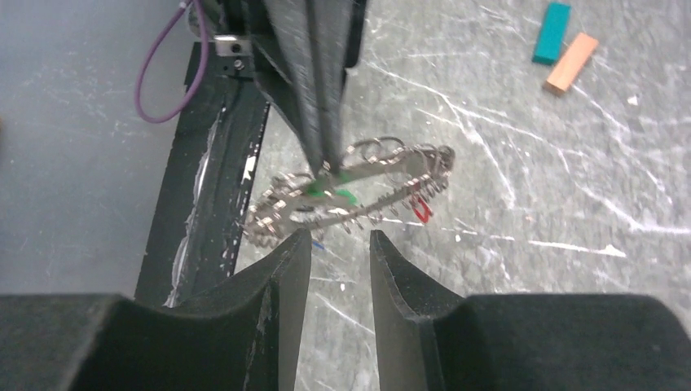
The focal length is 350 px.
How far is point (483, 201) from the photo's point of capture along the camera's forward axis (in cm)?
40.6

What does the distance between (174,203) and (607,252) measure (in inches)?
20.07

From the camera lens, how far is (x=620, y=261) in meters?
0.38

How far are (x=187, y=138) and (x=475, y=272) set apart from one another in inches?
15.54

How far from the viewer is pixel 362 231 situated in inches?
16.37

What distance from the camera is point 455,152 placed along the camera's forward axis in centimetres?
42.0

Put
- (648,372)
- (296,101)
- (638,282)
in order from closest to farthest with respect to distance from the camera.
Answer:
(648,372), (296,101), (638,282)

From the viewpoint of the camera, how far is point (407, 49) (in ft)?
1.49

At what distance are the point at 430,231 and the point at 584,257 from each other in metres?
0.17

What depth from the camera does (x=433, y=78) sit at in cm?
44.2

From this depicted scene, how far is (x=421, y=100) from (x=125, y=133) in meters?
0.40

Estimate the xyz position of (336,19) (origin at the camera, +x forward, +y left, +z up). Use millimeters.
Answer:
(142, 6, 71)

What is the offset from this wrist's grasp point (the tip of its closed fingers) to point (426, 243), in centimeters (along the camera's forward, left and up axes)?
(25.6, -9.1, -3.8)

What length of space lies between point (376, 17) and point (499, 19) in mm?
156

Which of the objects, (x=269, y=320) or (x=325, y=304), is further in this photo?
(x=325, y=304)

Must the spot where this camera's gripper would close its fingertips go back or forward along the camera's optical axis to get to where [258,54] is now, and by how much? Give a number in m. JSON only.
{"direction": "forward", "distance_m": 0.032}

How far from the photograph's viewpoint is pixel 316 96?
0.472 feet

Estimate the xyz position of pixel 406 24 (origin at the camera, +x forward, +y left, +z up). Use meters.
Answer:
(0.460, -0.071, 0.222)

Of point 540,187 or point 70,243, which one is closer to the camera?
point 540,187

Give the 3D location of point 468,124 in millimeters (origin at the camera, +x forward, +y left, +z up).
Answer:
(425, -141, 84)

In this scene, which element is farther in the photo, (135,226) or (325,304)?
(135,226)

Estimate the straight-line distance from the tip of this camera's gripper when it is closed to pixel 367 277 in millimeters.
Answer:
269

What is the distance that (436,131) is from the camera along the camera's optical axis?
428 millimetres

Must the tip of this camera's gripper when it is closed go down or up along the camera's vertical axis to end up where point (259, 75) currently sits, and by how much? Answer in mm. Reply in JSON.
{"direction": "up", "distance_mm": 82}

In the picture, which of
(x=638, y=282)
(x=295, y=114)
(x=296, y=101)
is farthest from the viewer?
(x=638, y=282)

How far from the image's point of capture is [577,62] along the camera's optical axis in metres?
0.41

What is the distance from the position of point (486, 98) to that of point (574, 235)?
0.18 m
